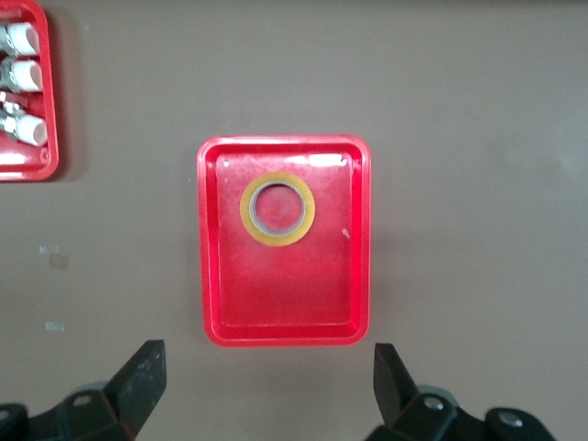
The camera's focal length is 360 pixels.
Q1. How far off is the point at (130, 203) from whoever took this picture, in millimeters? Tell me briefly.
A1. The point at (130, 203) is at a depth of 573 mm.

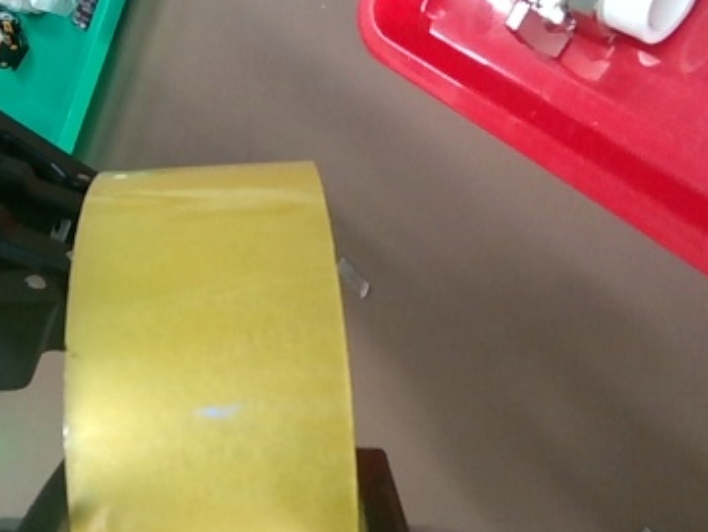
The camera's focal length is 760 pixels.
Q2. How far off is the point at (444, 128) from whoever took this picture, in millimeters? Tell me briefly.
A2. The point at (444, 128) is at a depth of 416 mm.

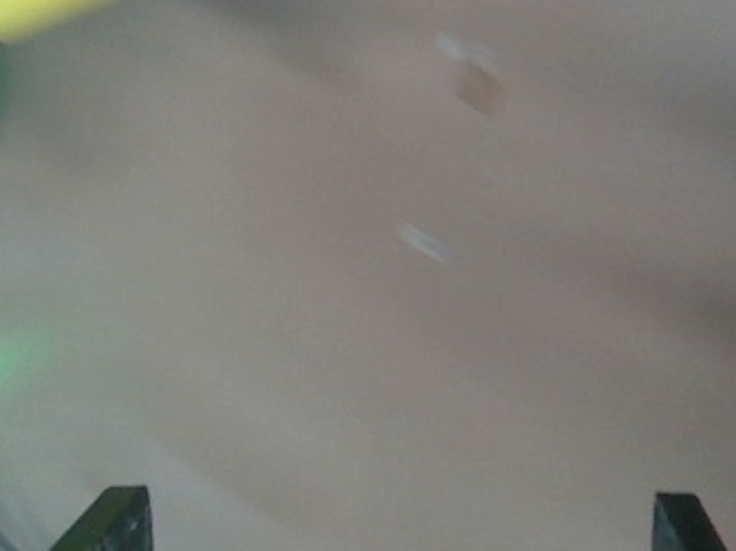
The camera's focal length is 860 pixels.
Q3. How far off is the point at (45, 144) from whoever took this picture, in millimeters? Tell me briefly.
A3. The point at (45, 144) is at a depth of 792 mm.

